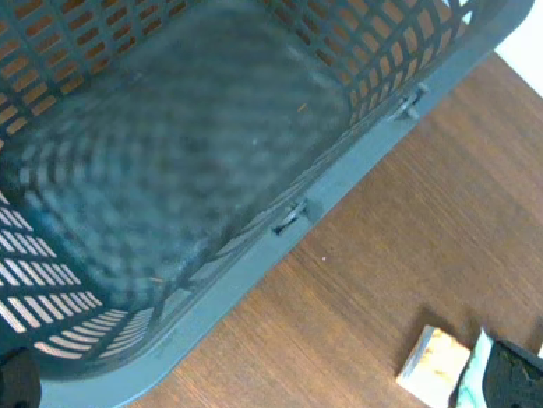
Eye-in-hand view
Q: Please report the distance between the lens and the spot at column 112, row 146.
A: 48.5 centimeters
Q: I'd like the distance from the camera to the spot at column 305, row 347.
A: 50.0 centimeters
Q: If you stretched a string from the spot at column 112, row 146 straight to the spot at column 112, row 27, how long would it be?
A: 12.0 centimeters
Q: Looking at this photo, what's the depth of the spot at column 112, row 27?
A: 44.9 centimeters
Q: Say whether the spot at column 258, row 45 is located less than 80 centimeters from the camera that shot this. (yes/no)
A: Yes
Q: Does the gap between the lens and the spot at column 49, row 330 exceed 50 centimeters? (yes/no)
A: No
